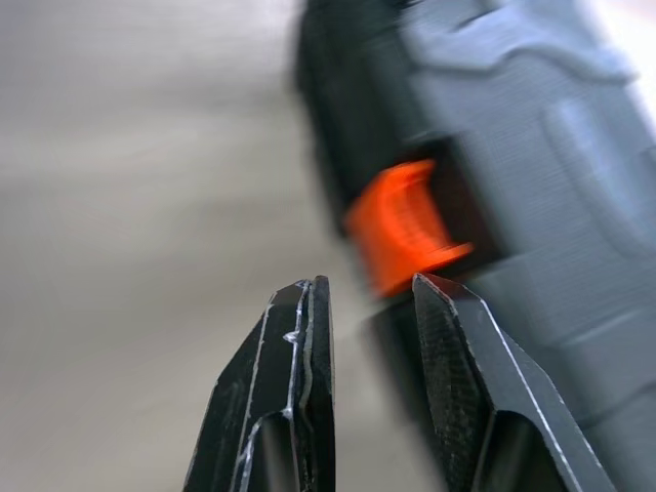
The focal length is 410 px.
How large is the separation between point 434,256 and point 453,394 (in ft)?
0.152

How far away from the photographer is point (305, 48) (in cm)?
16.6

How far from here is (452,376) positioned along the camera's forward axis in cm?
7.0

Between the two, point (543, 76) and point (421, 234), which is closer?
point (421, 234)

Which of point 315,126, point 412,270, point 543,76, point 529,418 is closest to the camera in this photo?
point 529,418

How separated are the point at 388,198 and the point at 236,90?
0.320 feet

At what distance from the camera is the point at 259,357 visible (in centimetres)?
6.6

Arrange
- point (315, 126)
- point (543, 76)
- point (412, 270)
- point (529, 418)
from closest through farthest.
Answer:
point (529, 418) → point (412, 270) → point (543, 76) → point (315, 126)

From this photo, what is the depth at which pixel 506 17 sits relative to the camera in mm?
140

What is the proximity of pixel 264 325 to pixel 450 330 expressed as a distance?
3.3 cm

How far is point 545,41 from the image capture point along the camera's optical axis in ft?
0.471

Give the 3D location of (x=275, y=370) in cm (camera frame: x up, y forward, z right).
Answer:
(-1.9, 6.3, -0.8)

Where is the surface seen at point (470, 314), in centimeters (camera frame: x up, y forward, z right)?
(-1.2, 7.1, 2.6)

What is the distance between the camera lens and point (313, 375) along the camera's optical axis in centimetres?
6.7

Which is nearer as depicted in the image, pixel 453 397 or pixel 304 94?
pixel 453 397

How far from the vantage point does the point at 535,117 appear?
0.415 ft

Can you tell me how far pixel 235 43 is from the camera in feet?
0.594

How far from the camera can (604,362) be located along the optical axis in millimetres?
103

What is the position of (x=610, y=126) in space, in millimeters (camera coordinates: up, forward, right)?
(42, 140, 100)

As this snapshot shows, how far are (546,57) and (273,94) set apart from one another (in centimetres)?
10.8

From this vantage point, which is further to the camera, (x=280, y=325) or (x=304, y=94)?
(x=304, y=94)

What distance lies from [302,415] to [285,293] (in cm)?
2.7

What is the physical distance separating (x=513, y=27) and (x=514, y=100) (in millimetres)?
35
